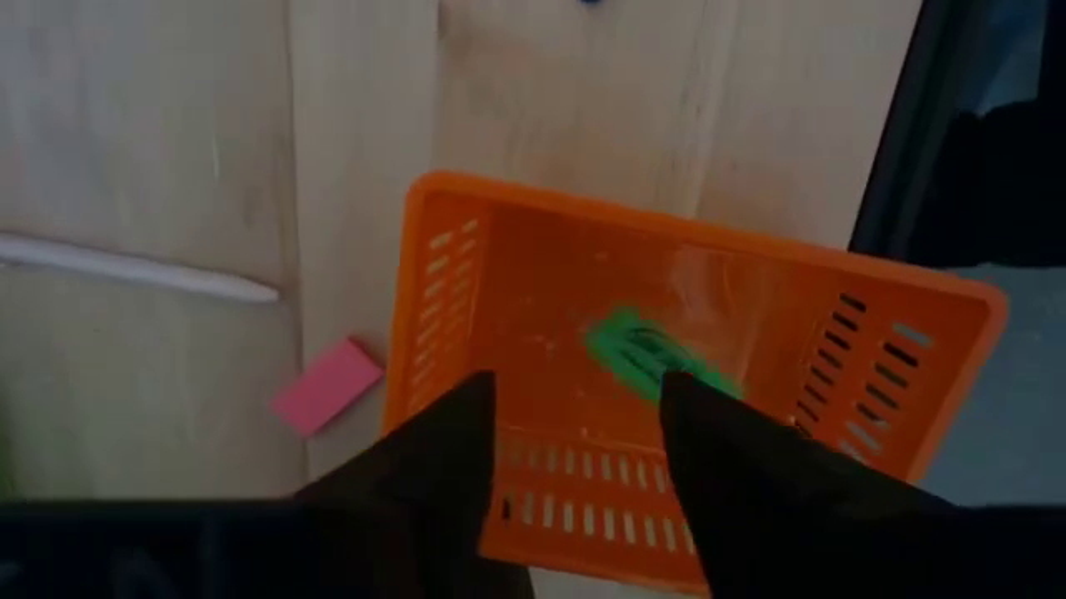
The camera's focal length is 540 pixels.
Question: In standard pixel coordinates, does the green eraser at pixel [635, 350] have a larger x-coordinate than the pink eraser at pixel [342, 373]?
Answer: Yes

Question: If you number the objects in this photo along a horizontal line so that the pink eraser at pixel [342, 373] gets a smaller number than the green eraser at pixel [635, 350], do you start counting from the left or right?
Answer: Left

